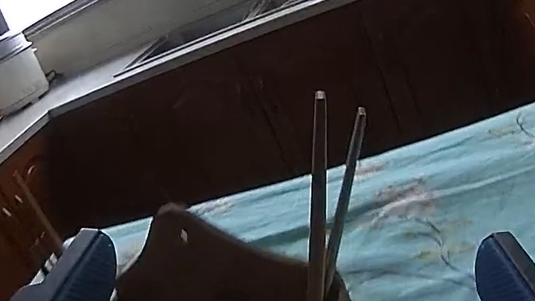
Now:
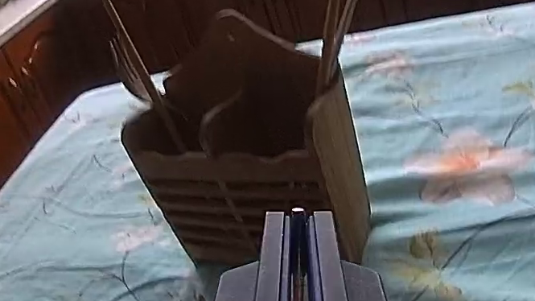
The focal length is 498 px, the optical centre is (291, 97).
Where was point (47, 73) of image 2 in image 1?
[44, 200]
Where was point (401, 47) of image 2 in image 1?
[420, 176]
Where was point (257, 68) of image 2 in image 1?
[225, 280]
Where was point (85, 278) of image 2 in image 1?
out of view
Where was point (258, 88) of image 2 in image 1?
out of view
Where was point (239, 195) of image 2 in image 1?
out of view
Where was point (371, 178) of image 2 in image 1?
out of view
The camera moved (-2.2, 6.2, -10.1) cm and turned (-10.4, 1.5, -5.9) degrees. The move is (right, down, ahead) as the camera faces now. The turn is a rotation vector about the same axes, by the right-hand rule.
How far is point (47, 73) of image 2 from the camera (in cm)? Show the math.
In image 1: (44, 200)
Lens distortion: too large to triangulate
Estimated depth ≈ 149.8 cm
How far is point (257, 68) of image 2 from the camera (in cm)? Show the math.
In image 1: (225, 280)
Lens distortion: too large to triangulate
Estimated depth ≈ 34.1 cm
